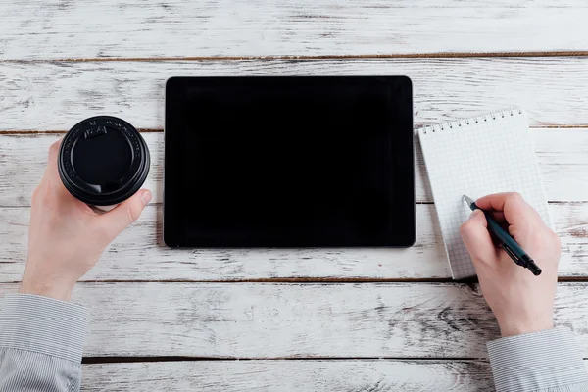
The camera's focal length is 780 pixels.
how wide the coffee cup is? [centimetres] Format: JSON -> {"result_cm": 7.9}
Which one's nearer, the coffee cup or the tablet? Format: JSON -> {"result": "coffee cup"}
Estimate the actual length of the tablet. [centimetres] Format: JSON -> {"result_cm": 25.1}
